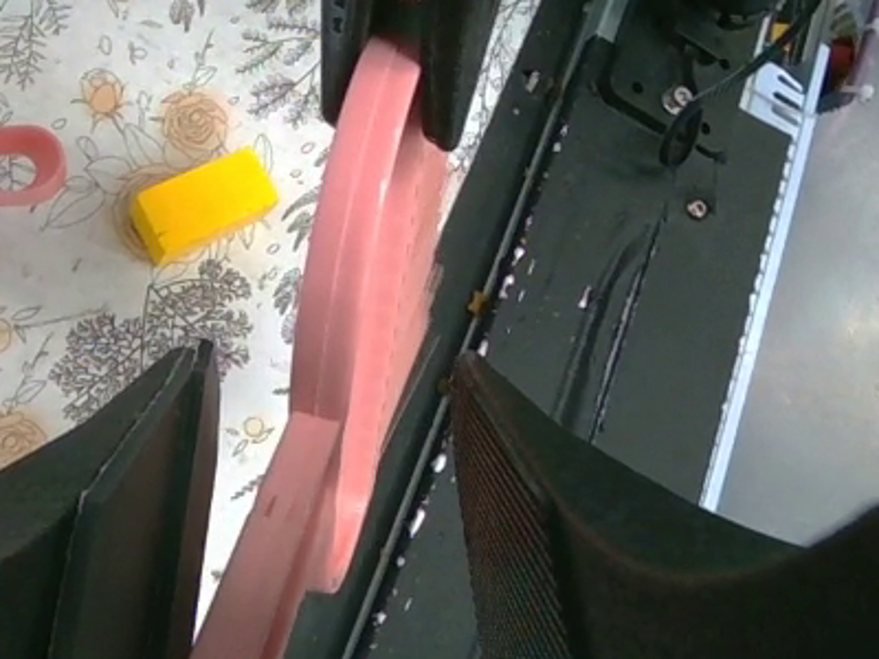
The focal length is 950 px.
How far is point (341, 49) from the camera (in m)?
0.15
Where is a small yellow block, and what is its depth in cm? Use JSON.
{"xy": [198, 205], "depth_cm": 35.7}
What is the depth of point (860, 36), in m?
0.51
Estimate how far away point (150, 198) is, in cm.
35.2
